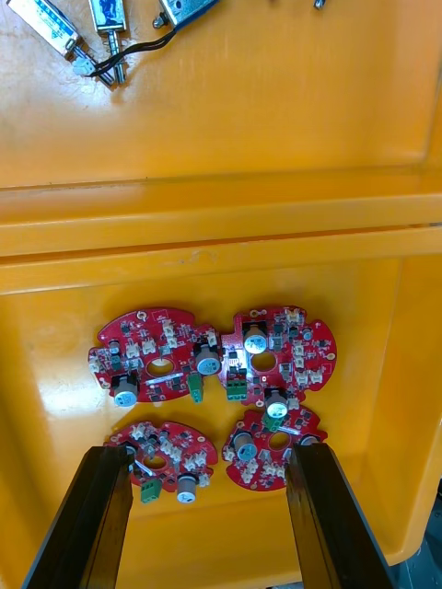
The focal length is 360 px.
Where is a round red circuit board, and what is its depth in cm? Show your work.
Pixel: (138, 344)
Opposite edges: (88, 355), (220, 355)
Size in pixels = 220 - 88 = 132 px
True size ~ 9.0 cm
Distance = focal length * true size / size in pixels = 360 * 9.0 / 132 = 24.5 cm
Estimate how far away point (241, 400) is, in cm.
29.0
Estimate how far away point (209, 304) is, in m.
0.252
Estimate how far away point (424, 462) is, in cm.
26.2
